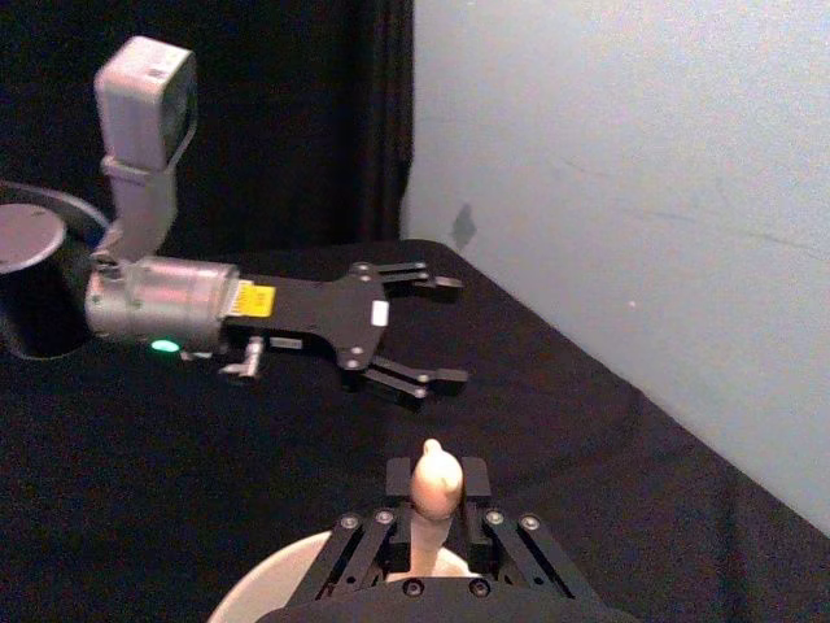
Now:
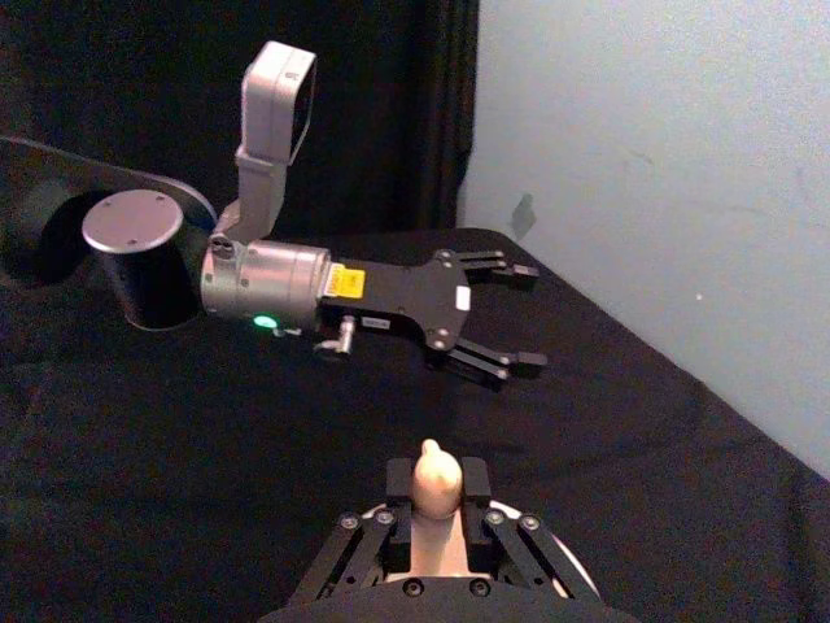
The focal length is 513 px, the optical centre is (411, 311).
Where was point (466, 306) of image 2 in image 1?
[382, 322]
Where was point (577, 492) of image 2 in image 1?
[511, 512]
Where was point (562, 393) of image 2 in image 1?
[498, 407]
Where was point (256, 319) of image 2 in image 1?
[153, 343]
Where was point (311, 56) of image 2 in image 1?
[185, 53]
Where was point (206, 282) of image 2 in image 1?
[94, 304]
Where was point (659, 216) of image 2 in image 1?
[591, 223]
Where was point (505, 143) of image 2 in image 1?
[443, 152]
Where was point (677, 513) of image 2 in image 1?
[612, 528]
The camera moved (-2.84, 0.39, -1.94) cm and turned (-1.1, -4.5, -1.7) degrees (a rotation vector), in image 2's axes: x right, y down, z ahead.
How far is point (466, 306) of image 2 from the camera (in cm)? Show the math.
In image 1: (382, 322)
Lens distortion: small
Corrected for the turn = (382, 322) rotated by (1.1, 4.5, 1.7) degrees = (422, 312)
Disparity in x = 422 - 466 = -44 px
Pixels from centre = 422 - 411 = 11 px
Depth = (focal length × move right - pixels from centre × move ahead) / disparity = (513 × (-2.84) - 11 × (-1.94)) / (-44) = (-1456.92 - (-21.34)) / (-44) = -1435.58 / (-44) = 32.6 cm
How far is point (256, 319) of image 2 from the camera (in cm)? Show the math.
In image 1: (153, 343)
Lens distortion: small
Corrected for the turn = (153, 343) rotated by (1.1, 4.5, 1.7) degrees = (201, 325)
Disparity in x = 201 - 256 = -55 px
Pixels from centre = 201 - 411 = -210 px
Depth = (focal length × move right - pixels from centre × move ahead) / disparity = (513 × (-2.84) - (-210) × (-1.94)) / (-55) = (-1456.92 - 407.4) / (-55) = -1864.32 / (-55) = 33.9 cm
